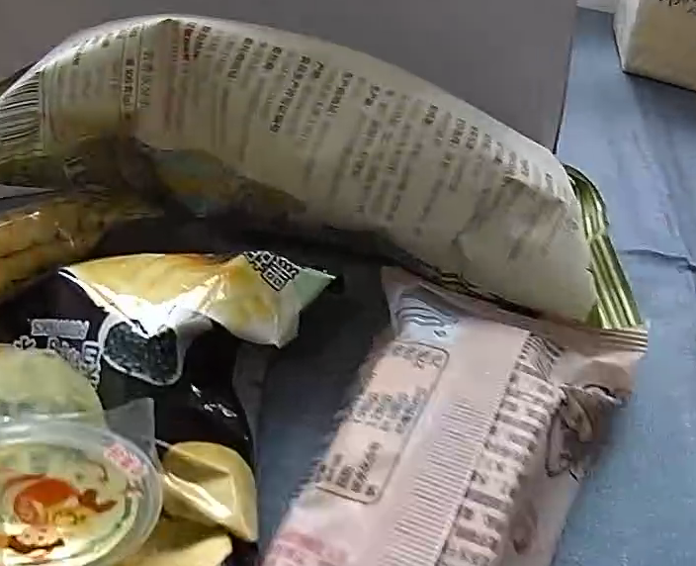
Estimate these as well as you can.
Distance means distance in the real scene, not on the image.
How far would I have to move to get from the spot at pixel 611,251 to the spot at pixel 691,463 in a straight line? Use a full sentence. The vector from the spot at pixel 611,251 to the spot at pixel 691,463 has a length of 57mm.
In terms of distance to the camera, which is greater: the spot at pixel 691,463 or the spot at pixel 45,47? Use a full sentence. Seen from the camera, of the spot at pixel 691,463 and the spot at pixel 45,47 the further one is the spot at pixel 45,47.
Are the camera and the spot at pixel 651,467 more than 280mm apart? no
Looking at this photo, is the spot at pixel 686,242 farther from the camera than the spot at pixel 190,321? yes
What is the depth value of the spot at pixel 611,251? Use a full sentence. The distance from the camera to the spot at pixel 611,251 is 147mm.
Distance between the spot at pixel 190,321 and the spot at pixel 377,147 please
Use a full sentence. Going straight from the spot at pixel 190,321 to the spot at pixel 377,147 covers 58mm.
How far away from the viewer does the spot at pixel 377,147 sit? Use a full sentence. From where the picture was taken, the spot at pixel 377,147 is about 140mm away.
